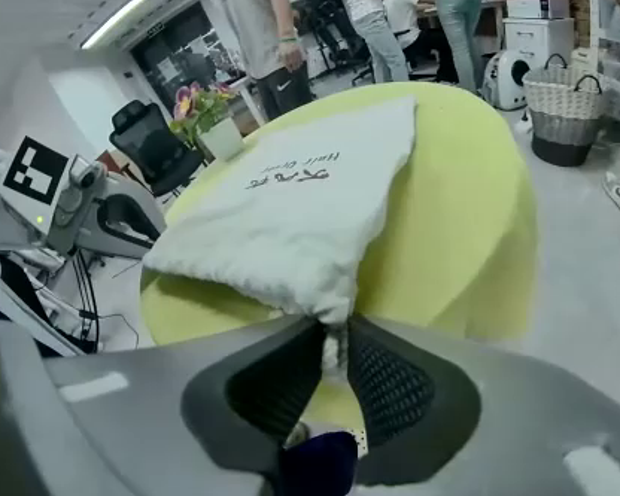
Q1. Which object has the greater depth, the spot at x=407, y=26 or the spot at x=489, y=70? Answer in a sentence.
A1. The spot at x=407, y=26 sits farther back.

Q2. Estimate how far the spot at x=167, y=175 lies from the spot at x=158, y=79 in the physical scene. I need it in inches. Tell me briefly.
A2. Looks like 149.6 inches.

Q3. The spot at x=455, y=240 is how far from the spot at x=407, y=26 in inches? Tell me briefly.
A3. Somewhere around 83.4 inches.

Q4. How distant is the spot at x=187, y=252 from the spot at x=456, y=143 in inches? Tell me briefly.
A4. Roughly 9.7 inches.

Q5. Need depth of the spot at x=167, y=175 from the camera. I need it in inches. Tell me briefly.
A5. About 66.0 inches.

